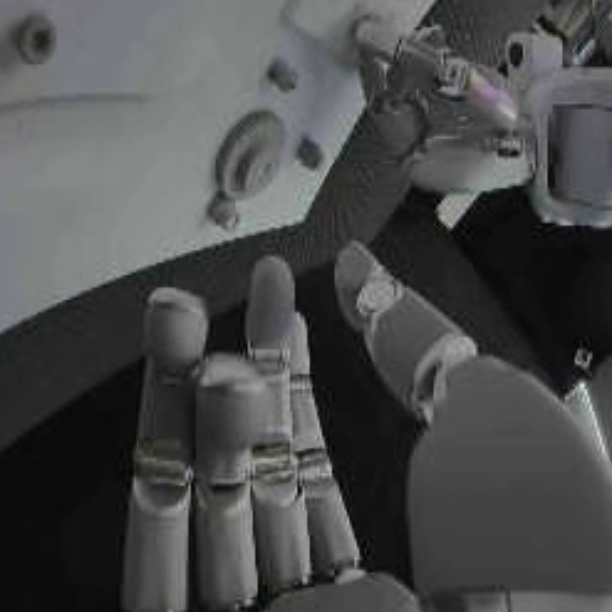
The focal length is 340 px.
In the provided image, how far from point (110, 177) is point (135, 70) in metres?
0.055

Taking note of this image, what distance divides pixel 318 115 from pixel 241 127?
0.095 meters

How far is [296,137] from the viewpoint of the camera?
0.289 m

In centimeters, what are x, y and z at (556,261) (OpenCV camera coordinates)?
(184.2, -35.1, 204.9)

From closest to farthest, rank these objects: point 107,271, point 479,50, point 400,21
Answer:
point 107,271, point 400,21, point 479,50

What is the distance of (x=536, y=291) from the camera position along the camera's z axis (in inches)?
85.43

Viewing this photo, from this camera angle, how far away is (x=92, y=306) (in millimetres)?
218

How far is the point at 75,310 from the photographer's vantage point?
204 mm

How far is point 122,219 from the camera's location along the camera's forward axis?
0.196 metres

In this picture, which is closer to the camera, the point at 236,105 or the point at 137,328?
the point at 236,105

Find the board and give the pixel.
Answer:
(6,164)

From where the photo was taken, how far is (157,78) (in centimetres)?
14.5

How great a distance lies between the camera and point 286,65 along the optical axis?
0.691 ft

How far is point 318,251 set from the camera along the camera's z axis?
566mm

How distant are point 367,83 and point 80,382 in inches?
11.85

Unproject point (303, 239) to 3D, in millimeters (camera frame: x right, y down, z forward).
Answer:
(-4, -77, 479)

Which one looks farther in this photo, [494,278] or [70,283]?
[494,278]

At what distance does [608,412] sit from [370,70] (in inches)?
88.41
